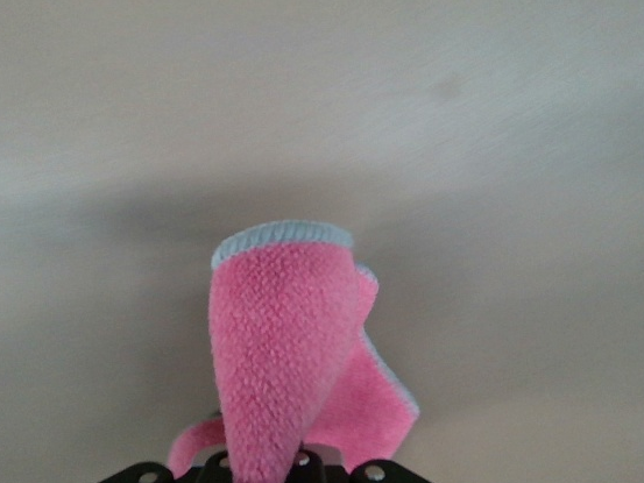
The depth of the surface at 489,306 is 20.9 cm.
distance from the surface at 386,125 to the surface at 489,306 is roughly 9.5 cm
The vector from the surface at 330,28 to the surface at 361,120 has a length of 4.0 cm.
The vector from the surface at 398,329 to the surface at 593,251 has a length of 9.3 cm.
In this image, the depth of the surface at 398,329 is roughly 21.1 cm.
